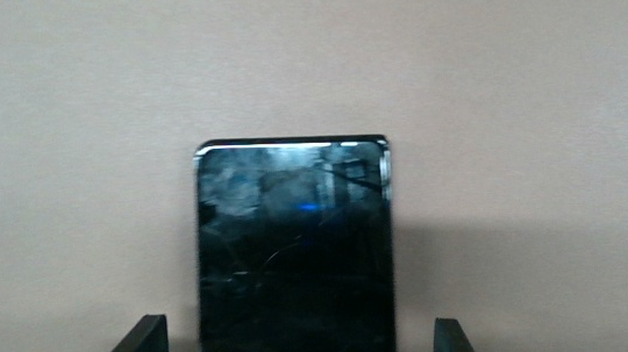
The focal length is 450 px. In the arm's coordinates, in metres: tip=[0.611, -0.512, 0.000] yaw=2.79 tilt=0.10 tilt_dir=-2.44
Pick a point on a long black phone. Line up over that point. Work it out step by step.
Long black phone: at (295, 257)
Where the gripper would land: (302, 327)
Gap right in the picture ≈ -0.002 m
Gap up in the picture ≈ 0.028 m
Picture right, in the arm's axes = (cos(yaw), sin(yaw)) = (cos(2.79), sin(2.79)) = (-0.939, 0.344)
Picture up, in the arm's axes = (-sin(yaw), cos(yaw)) = (-0.344, -0.939)
Move = gap right × picture right + gap up × picture up = -0.002 × (-0.939, 0.344) + 0.028 × (-0.344, -0.939) = (-0.008, -0.027) m
New position = tip + move = (0.611, -0.512) + (-0.008, -0.027) = (0.603, -0.539) m
Distance to move = √((-0.008)² + (-0.027)²) = 0.028 m
Lined up to begin with (within 0.02 m)? 0.028 ≥ 0.02, so no
